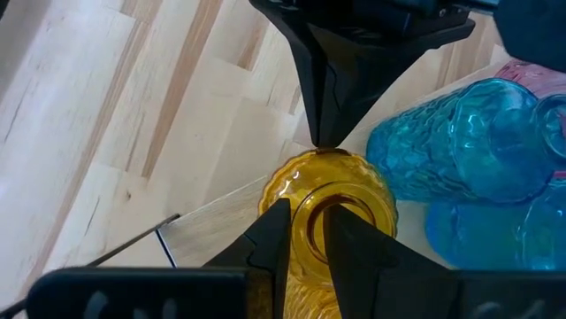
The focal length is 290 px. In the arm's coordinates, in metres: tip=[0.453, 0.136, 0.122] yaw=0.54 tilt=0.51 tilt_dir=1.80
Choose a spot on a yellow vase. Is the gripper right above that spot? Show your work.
Yellow vase: pixel (327, 177)
Going straight down, the gripper lands at: (311, 211)
Offset right in the picture ≈ 0.007 m
Offset up in the picture ≈ 0.013 m
Picture right, in the arm's axes = (cos(yaw), sin(yaw)) = (cos(0.54), sin(0.54)) = (0.858, 0.514)
Picture up, in the arm's axes = (-sin(yaw), cos(yaw)) = (-0.514, 0.858)
Move = offset right × picture right + offset up × picture up = 0.007 × (0.858, 0.514) + 0.013 × (-0.514, 0.858) = (-0.001, 0.015) m
Goal = tip + move = (0.453, 0.136) + (-0.001, 0.015) = (0.452, 0.151) m
Distance to move = √((-0.001)² + 0.015²) = 0.015 m
Lined up (within 0.02 m)? 0.015 < 0.02, so yes
